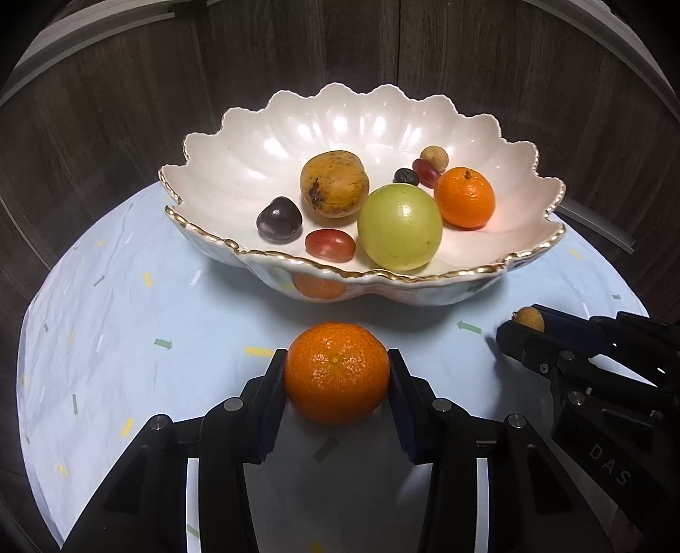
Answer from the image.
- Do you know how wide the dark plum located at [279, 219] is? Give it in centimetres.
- roughly 2.9 cm
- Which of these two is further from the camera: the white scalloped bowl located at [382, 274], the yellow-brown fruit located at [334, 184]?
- the yellow-brown fruit
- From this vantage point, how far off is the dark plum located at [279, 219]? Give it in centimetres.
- roughly 15.7 cm
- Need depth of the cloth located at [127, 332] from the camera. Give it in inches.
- roughly 5.4 in
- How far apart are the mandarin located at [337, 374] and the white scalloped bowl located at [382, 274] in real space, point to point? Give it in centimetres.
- roughly 4.0 cm
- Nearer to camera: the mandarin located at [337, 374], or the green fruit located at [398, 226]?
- the mandarin
